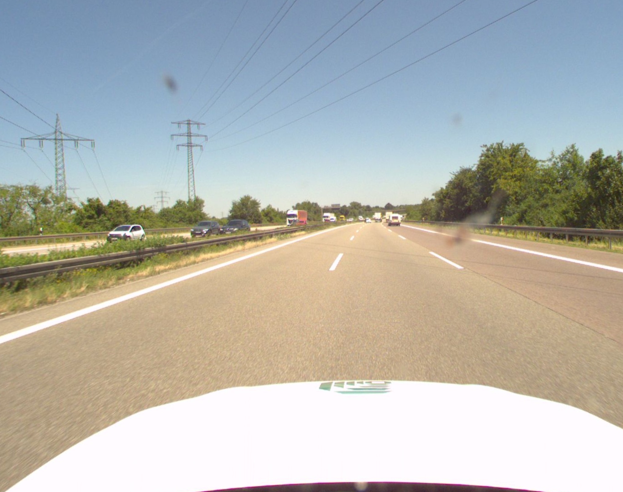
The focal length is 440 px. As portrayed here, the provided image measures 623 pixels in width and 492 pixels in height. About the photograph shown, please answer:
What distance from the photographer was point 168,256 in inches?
667

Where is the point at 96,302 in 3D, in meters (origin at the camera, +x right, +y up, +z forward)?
(-4.03, -1.02, 8.91)

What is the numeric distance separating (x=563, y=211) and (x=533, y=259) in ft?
58.0

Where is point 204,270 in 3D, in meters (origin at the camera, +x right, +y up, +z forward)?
(-3.18, -0.70, 13.88)

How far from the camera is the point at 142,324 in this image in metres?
6.77

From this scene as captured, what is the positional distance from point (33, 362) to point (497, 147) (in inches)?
1975

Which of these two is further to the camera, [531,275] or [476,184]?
[476,184]

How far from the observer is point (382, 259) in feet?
50.8

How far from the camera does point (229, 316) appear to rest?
709 cm

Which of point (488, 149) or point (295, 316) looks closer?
point (295, 316)

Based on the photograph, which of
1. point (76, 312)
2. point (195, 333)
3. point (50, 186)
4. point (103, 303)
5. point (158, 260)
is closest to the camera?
point (195, 333)

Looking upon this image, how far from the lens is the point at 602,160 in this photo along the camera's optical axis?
2358cm

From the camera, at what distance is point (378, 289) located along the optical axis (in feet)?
29.7

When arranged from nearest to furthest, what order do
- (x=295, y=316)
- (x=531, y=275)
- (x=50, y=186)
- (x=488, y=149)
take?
(x=295, y=316), (x=531, y=275), (x=488, y=149), (x=50, y=186)

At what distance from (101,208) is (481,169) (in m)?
46.5

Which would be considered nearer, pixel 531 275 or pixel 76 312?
pixel 76 312

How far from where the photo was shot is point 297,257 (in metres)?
17.2

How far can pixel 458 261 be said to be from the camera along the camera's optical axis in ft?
46.6

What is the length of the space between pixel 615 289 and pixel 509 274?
9.17 ft

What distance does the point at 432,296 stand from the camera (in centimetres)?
812

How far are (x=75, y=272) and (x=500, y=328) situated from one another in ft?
34.1

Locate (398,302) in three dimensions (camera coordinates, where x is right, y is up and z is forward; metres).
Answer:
(1.56, -0.97, 7.69)

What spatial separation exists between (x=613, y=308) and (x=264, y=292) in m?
6.20
